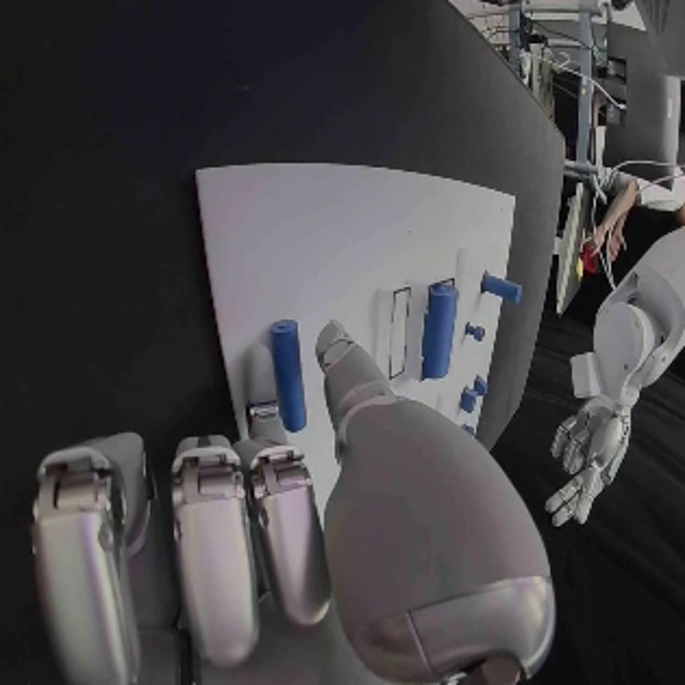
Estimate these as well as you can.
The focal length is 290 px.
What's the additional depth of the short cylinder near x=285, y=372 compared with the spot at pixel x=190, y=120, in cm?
The short cylinder near x=285, y=372 is 4.2 cm farther back.
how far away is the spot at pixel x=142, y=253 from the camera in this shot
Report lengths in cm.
The depth is 10.3 cm.
